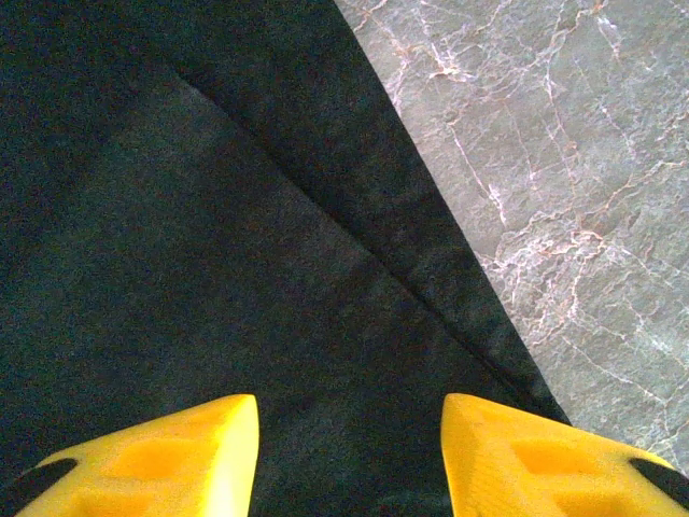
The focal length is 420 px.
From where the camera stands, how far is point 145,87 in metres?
0.114

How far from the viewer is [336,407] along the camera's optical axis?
0.127m

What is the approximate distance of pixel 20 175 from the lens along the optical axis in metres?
0.117

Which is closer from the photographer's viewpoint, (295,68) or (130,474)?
(130,474)

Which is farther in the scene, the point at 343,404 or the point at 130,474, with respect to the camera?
the point at 343,404

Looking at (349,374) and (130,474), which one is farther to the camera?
(349,374)

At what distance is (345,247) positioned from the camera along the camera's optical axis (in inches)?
4.85

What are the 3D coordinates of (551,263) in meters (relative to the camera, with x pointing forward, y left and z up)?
(0.126, -0.061, -0.003)

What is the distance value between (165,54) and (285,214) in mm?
54

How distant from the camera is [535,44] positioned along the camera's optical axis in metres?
0.116

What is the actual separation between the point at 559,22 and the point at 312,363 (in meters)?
0.120

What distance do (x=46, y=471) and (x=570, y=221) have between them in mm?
133

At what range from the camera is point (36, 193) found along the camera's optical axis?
118 millimetres

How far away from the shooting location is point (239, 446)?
0.079 m

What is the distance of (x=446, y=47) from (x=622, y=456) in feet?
0.338

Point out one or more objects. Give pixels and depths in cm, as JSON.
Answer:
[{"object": "flat black cloth", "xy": [215, 269], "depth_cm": 12.3}]

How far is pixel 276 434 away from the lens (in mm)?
128

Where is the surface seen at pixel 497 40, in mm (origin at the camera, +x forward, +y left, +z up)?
(115, -41, 59)
